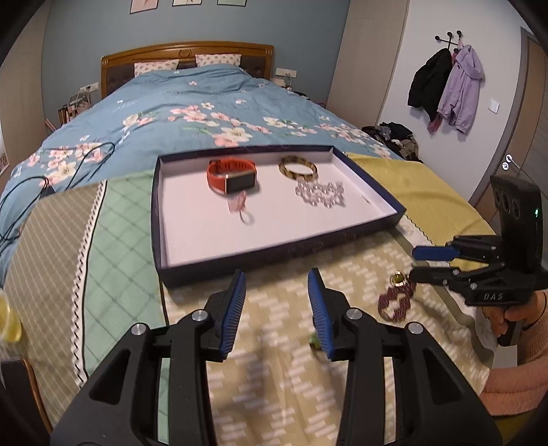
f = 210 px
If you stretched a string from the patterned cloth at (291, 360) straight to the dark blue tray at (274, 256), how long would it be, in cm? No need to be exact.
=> 9 cm
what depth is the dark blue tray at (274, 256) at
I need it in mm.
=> 182 mm
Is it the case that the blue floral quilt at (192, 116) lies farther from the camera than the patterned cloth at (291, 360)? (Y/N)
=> Y
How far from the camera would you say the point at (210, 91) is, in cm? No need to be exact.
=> 114 cm
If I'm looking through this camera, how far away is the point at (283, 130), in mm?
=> 743 mm
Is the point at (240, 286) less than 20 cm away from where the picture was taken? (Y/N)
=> Y
